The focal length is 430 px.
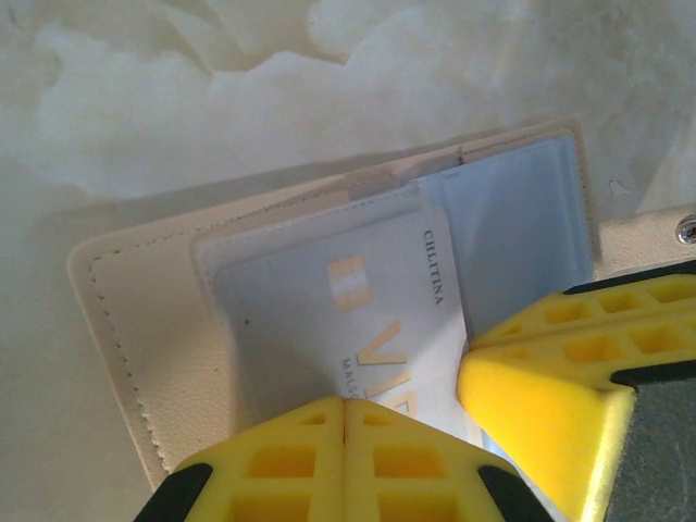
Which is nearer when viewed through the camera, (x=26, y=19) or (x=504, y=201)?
(x=26, y=19)

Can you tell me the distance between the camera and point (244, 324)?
90mm

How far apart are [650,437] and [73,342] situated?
10.6 cm

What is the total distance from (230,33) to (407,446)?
0.294 feet

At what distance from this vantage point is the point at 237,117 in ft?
0.305

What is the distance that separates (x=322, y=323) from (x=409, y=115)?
0.063 metres

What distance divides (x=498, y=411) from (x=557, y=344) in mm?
21

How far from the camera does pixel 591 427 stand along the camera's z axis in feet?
0.258

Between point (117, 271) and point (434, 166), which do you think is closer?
point (117, 271)

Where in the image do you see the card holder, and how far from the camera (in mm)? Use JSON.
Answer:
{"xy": [120, 315], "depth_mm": 82}

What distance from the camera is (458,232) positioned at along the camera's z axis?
0.120 metres

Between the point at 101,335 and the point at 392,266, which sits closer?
the point at 101,335

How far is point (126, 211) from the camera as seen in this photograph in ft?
0.269

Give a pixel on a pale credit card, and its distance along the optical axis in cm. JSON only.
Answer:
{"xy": [326, 315], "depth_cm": 9.6}

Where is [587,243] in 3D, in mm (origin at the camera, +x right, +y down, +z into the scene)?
(92, -8, 158)

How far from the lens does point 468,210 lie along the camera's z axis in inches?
4.85

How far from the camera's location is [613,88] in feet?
0.570

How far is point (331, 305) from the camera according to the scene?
0.096 metres

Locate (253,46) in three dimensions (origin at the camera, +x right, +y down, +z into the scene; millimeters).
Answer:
(-19, -48, 94)
